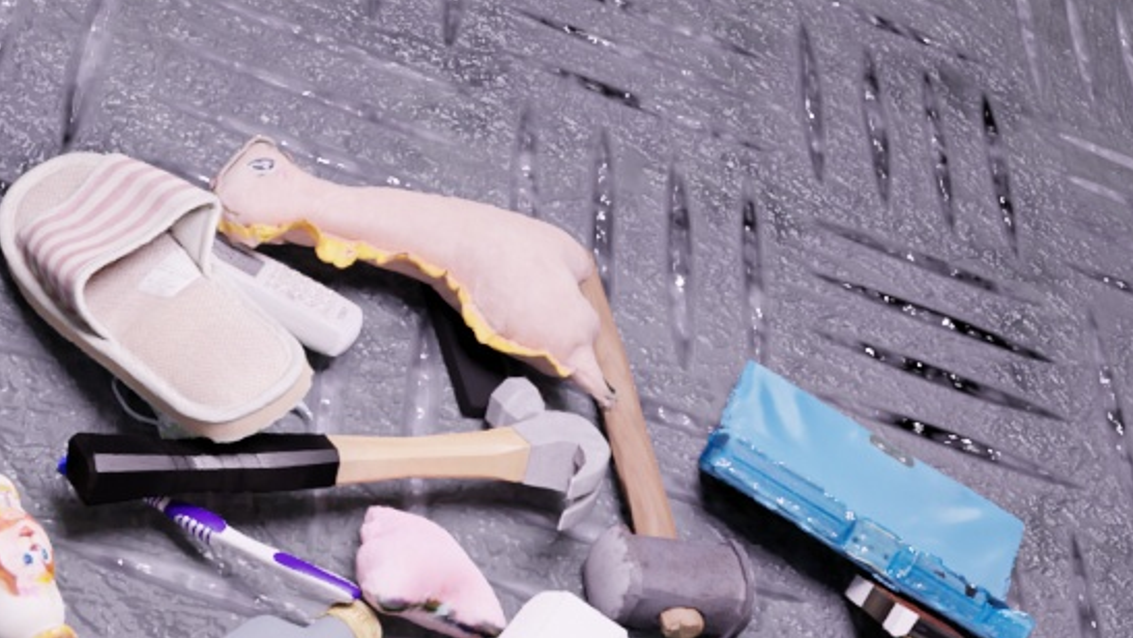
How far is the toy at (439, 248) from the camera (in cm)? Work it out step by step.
Edge pixels: (224, 163), (597, 326)
Real size ≈ 25.7 cm
Apparent size = √((597 - 224)² + (326 - 163)²) = 407 px
Focal length ≈ 1900 px
Depth = focal length · real size / apparent size = 1900 · 25.7 / 407 = 120.0 cm
